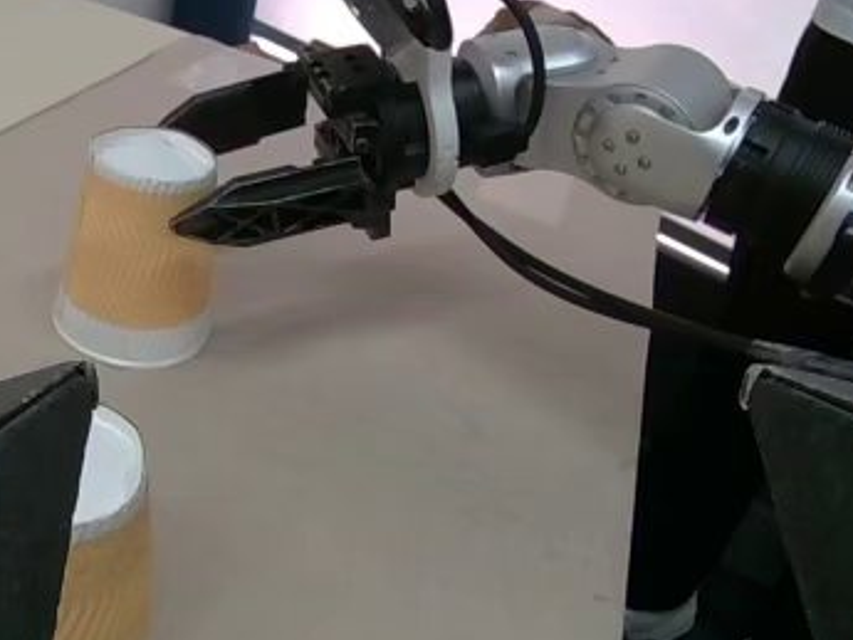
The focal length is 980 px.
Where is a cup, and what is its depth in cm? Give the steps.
Pixel: (134, 282)
Opposite edges: (128, 366), (140, 129)
Span in pixels = sqrt((140 - 128)**2 + (366 - 129)**2) = 237 px
Actual span ~ 10.1 cm
Distance from the camera = focal length * actual span / span in pixels = 980 * 10.1 / 237 = 41.8 cm
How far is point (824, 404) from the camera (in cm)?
8.8
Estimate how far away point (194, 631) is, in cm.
31.9
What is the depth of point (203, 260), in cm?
41.8
